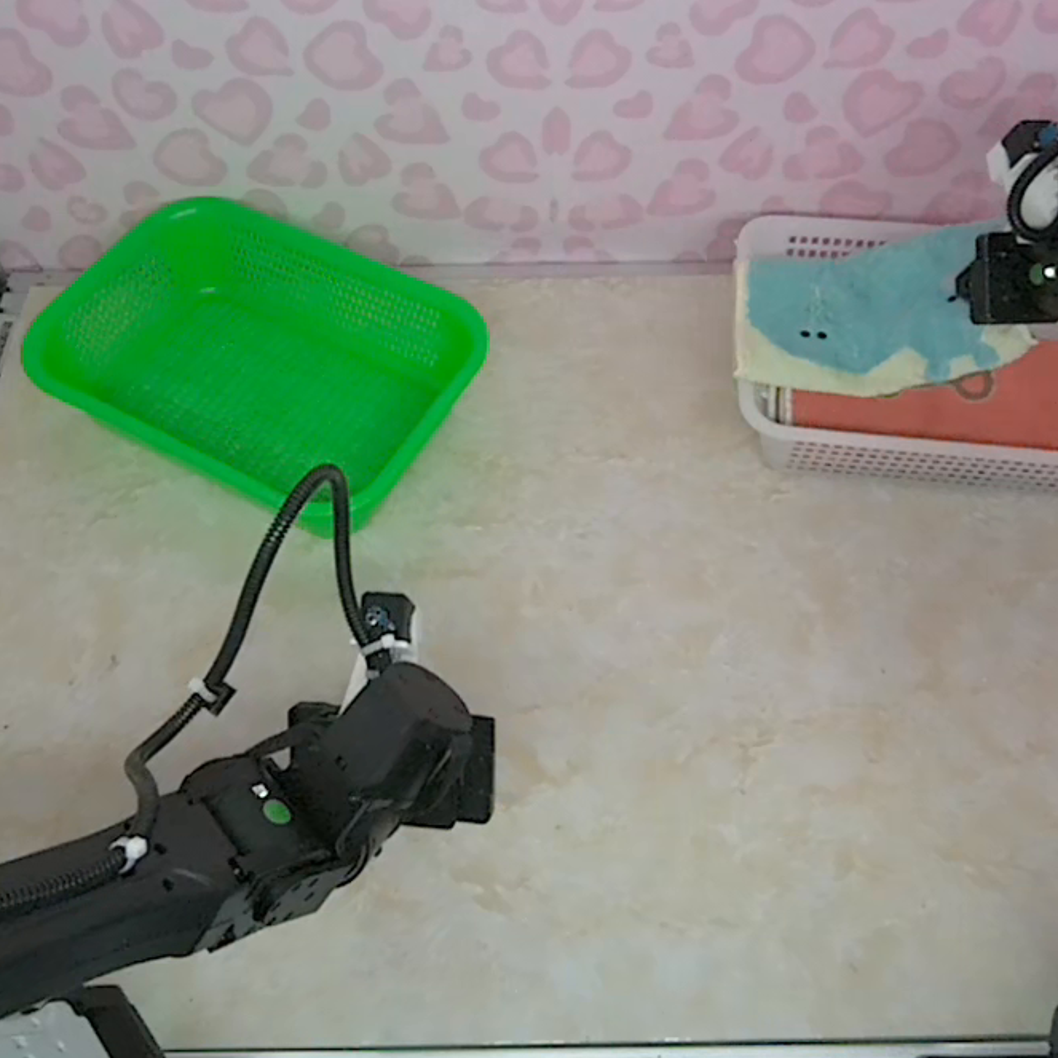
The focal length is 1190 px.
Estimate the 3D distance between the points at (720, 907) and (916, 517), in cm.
37.9
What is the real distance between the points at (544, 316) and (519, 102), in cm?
21.7
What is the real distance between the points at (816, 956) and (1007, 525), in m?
0.412
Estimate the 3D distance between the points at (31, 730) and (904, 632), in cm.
70.0
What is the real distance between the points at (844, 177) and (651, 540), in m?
0.438
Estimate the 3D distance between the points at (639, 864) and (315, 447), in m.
0.452
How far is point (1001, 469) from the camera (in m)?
0.997
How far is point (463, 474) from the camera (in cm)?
107.9
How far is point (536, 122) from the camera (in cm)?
112.8
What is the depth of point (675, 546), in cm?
102.9
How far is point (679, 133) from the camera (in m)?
1.142
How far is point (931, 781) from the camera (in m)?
0.899
